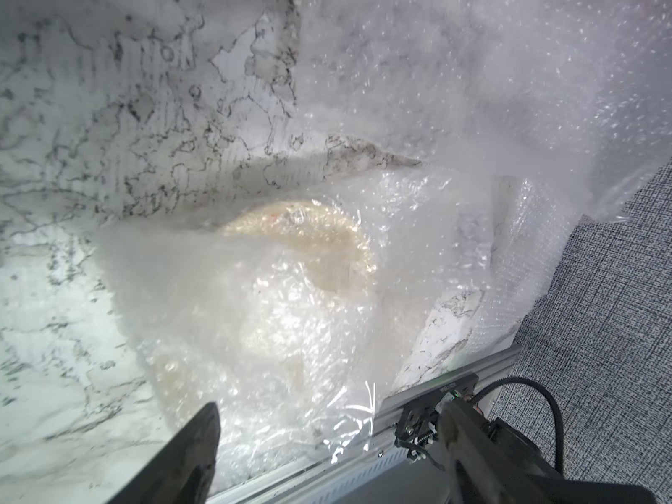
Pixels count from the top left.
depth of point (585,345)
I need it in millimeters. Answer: 565 mm
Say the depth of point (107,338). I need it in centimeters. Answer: 14 cm
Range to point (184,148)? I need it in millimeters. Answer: 132 mm
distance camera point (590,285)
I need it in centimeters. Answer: 56 cm
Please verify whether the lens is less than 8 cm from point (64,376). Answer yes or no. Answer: No
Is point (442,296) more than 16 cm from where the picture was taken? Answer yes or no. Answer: Yes
